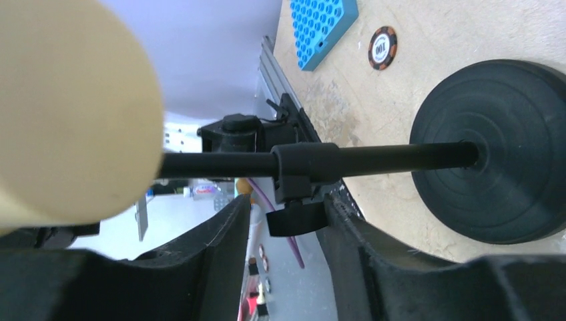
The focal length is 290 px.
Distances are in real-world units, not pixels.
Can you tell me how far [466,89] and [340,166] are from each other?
0.114 m

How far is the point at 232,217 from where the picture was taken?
10.7 centimetres

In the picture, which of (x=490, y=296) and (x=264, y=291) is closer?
(x=490, y=296)

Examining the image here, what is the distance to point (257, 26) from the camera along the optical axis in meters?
0.612

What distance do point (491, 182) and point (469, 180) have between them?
0.047ft

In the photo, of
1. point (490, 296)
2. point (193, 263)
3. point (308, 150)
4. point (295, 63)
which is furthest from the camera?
point (295, 63)

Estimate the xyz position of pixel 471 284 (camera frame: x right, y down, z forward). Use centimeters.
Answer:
(2.0, 1.3, 3.2)

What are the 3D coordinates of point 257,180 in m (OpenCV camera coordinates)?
(-0.077, 0.042, 0.737)

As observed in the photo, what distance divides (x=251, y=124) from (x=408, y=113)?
8.78 inches

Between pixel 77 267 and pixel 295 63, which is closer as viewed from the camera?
pixel 77 267

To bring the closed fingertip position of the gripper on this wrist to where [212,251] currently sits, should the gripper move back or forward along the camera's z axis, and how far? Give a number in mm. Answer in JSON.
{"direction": "back", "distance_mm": 71}

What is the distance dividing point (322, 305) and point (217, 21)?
1.812 feet

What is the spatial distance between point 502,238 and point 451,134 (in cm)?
7.1

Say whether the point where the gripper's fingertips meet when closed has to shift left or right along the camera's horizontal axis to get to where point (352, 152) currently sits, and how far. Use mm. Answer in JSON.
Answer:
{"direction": "right", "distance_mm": 33}

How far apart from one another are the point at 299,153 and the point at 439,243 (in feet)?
0.529

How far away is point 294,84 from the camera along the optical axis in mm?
501

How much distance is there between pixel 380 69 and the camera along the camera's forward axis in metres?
0.282

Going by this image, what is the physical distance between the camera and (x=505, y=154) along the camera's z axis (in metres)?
0.165

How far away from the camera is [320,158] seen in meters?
0.137

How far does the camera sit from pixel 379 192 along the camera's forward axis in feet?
0.977

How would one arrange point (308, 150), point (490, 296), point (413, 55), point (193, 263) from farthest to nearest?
point (413, 55), point (308, 150), point (193, 263), point (490, 296)

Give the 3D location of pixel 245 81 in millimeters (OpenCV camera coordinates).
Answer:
(-103, -198, 695)

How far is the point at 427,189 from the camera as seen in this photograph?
0.221 meters

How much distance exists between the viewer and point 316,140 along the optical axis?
1.372 ft

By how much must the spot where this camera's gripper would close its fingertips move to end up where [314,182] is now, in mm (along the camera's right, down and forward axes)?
(14, -18, -8)

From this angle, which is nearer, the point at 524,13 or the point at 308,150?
the point at 308,150

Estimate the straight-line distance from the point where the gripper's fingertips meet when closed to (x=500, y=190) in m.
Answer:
0.129
